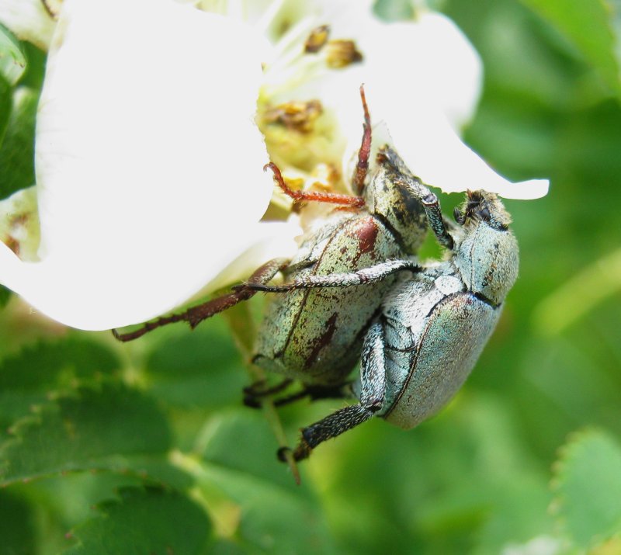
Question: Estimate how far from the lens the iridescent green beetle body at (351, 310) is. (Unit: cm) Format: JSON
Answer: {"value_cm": 5}

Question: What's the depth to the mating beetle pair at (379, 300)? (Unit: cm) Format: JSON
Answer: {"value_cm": 5}

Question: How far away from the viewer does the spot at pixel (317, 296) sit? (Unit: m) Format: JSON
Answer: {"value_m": 0.05}

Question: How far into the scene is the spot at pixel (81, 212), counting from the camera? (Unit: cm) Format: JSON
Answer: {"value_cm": 4}

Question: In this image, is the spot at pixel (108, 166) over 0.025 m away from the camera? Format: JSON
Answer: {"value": true}

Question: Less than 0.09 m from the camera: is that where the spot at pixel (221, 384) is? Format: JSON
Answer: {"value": true}

